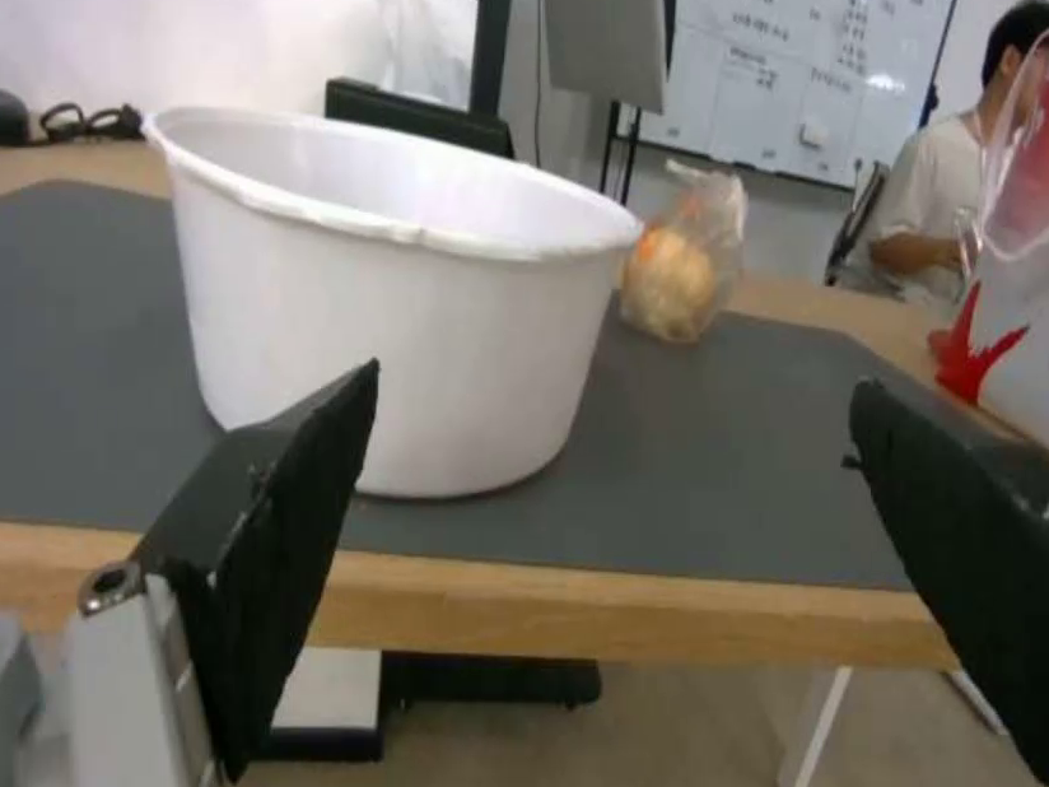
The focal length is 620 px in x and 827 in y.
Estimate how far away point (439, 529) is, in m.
0.270
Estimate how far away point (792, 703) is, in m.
1.455
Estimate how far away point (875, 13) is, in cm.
293.2
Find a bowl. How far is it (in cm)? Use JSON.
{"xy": [387, 310], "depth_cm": 23.3}
